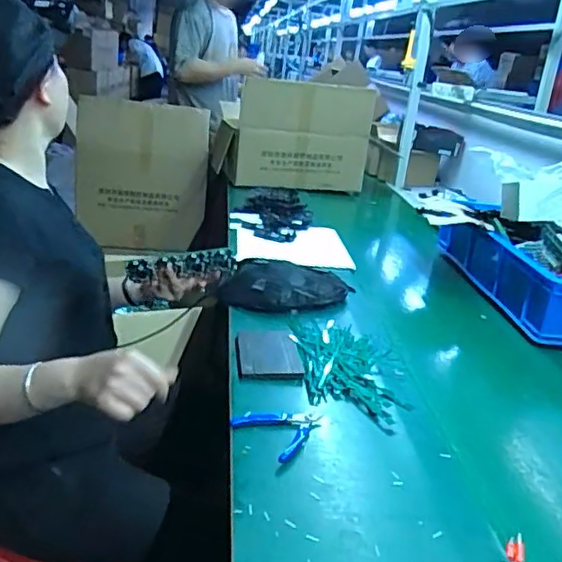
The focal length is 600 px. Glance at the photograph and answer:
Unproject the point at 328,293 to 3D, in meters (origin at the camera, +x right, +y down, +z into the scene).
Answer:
(0.097, 0.026, 1.236)

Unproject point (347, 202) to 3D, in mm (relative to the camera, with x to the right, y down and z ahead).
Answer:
(238, -281, 2159)

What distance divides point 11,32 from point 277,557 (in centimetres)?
76.2

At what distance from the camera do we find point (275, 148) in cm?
204.4

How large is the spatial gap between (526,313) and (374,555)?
729 mm

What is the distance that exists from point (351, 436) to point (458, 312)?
628 mm

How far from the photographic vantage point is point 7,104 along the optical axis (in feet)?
2.808

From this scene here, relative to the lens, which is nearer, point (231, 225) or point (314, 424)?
point (314, 424)

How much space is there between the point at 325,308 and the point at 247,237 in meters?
0.534

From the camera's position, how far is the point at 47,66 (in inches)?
34.54

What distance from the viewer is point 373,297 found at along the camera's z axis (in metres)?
1.377

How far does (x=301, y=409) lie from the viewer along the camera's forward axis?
89.5cm

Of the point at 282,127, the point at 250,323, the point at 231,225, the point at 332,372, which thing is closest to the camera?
the point at 332,372

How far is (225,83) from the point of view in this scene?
236.1cm

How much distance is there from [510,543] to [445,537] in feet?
0.226

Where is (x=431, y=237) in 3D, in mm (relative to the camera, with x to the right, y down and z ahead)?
(430, -124, 1720)

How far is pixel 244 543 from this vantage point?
0.628 meters

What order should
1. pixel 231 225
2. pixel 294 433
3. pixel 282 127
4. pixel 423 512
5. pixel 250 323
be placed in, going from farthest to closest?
1. pixel 282 127
2. pixel 231 225
3. pixel 250 323
4. pixel 294 433
5. pixel 423 512

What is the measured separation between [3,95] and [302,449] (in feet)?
2.103

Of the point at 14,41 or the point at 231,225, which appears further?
the point at 231,225

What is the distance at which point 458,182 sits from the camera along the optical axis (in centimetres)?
240.6

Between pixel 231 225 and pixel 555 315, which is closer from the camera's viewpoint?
pixel 555 315

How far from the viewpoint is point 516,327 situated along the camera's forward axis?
49.04 inches
